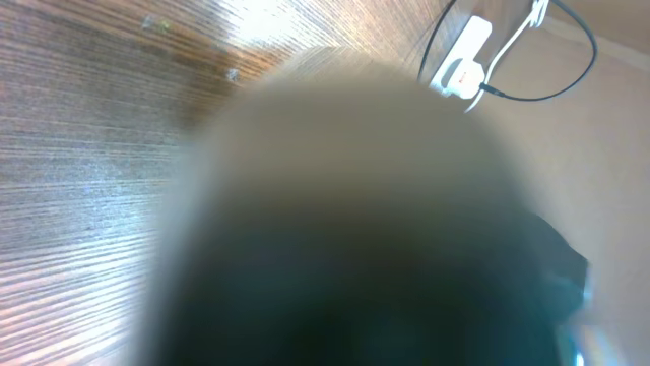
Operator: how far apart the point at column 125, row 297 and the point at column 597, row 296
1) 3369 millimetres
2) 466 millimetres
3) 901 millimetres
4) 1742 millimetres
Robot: 3
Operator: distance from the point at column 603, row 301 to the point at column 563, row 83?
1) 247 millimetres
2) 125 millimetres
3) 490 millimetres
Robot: 3
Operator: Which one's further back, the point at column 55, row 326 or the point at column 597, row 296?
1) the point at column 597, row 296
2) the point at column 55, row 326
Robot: 1
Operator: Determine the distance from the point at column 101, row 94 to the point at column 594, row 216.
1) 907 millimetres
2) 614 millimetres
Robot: 1
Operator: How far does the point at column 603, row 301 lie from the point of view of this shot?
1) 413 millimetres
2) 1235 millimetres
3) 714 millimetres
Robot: 3
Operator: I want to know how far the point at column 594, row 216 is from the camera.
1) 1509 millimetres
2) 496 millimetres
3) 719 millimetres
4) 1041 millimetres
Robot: 3
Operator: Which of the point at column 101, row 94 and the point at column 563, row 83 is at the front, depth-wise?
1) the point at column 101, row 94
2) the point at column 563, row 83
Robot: 1
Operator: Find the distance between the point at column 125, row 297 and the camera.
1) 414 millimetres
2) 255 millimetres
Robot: 2
